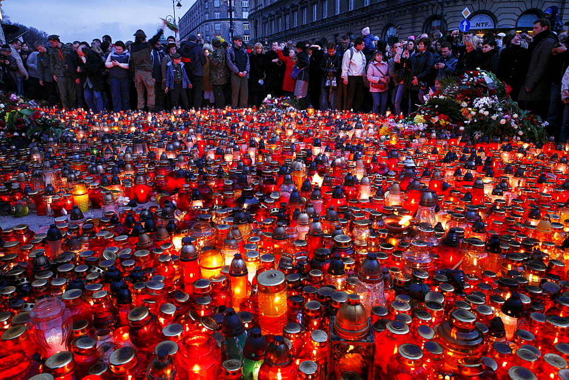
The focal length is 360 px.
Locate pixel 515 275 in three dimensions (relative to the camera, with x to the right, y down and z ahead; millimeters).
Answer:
(1302, 483, 2010)

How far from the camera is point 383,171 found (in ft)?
14.3

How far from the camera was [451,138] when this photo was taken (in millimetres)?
6238

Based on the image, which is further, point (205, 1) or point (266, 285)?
point (205, 1)

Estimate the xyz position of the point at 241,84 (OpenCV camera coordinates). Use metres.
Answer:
(-1.44, -3.53, 11.93)

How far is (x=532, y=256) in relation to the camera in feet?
7.32

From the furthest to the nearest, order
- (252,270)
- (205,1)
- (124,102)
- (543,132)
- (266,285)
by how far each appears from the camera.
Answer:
1. (205,1)
2. (124,102)
3. (543,132)
4. (252,270)
5. (266,285)

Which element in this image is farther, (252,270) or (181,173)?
(181,173)

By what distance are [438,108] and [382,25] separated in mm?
23602

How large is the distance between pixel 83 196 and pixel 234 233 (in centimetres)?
234

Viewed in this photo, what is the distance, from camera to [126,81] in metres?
10.6

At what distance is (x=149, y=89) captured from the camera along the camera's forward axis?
1051 centimetres

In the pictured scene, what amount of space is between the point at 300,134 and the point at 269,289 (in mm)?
5273

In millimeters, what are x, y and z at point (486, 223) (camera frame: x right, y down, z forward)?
(1692, 279, 2988)

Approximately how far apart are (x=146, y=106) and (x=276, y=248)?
10.4 m

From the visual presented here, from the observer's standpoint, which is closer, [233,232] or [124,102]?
[233,232]

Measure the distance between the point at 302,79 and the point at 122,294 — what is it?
10.6 m

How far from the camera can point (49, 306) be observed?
170cm

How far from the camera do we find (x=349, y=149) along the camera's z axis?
5.07m

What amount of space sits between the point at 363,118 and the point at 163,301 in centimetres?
781

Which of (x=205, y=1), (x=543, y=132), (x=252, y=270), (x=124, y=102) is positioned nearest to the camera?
(x=252, y=270)

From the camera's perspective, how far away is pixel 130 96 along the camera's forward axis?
11.7 m

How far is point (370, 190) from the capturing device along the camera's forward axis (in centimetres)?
365
